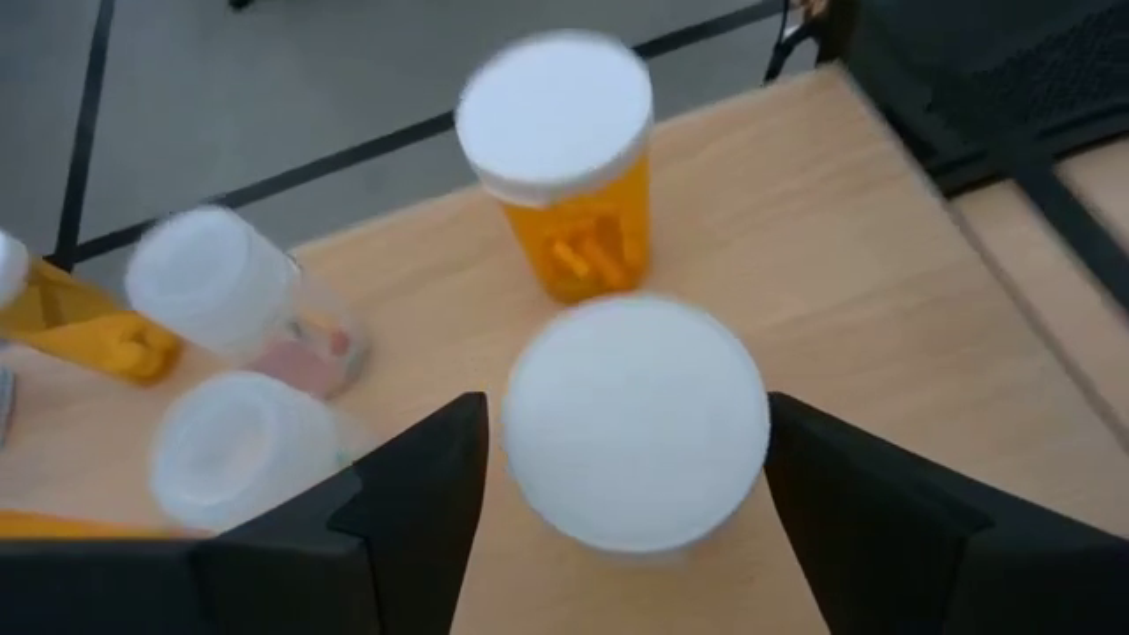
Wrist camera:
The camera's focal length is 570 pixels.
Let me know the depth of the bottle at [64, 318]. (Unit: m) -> about 0.161 m
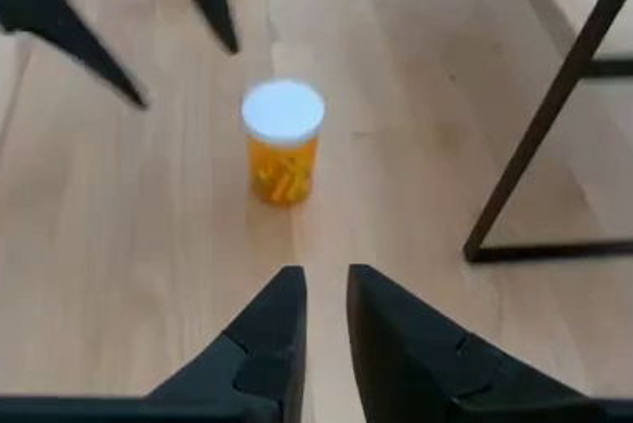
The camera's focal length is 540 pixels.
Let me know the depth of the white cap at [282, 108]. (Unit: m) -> about 0.290 m
